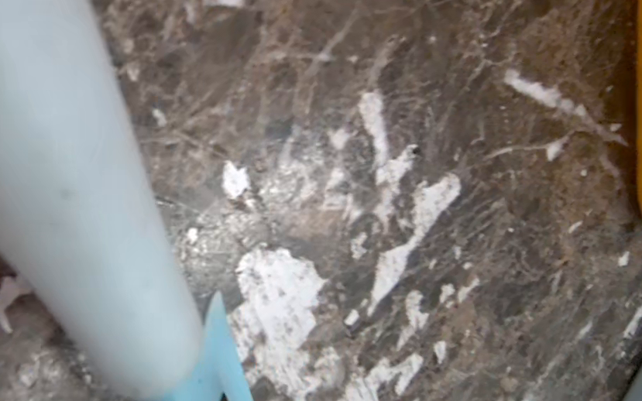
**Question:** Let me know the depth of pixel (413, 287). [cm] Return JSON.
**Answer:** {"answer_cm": 19.1}

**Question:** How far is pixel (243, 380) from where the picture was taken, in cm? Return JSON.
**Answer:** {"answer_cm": 14.8}

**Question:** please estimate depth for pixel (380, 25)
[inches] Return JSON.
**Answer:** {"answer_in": 6.0}

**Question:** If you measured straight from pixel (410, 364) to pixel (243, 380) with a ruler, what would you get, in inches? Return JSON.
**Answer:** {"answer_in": 2.9}

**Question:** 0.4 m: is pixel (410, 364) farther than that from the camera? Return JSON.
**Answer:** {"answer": false}

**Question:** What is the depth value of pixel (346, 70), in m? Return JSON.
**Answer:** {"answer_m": 0.148}

